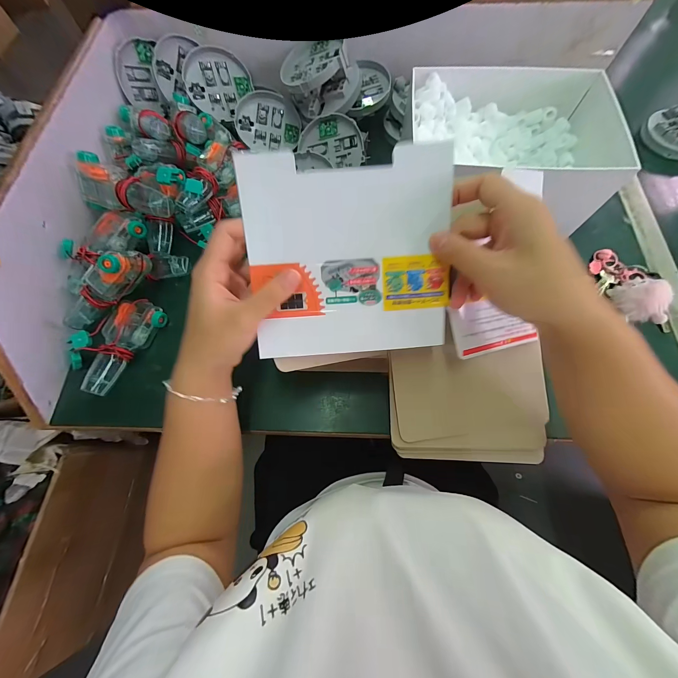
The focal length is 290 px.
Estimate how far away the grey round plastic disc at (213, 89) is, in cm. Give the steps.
Edge pixels: (189, 52), (252, 91)
Physical size ≈ 12.1 cm
Apparent size = √((252 - 189)² + (91 - 52)²) = 74 px
Distance from the camera = focal length × physical size / apparent size = 290 × 12.1 / 74 = 47.4 cm
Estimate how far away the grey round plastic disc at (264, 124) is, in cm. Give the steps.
Edge pixels: (234, 120), (301, 120)
Physical size ≈ 11.1 cm
Apparent size = 301 - 234 = 67 px
Distance from the camera = focal length × physical size / apparent size = 290 × 11.1 / 67 = 48.0 cm
